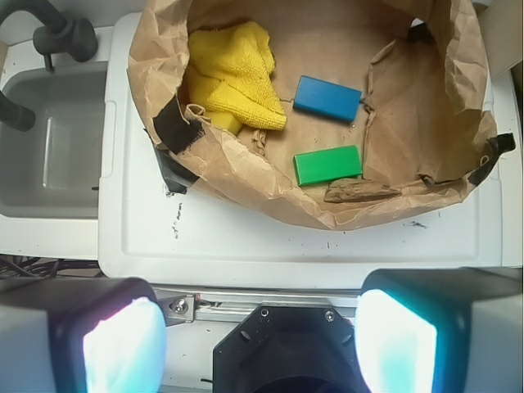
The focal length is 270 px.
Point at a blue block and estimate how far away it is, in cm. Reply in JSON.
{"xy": [328, 98], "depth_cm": 25.5}
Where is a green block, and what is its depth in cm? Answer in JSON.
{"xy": [328, 164], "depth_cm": 25.4}
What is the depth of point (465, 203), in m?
0.258
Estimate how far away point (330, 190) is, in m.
0.253
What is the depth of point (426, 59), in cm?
25.0
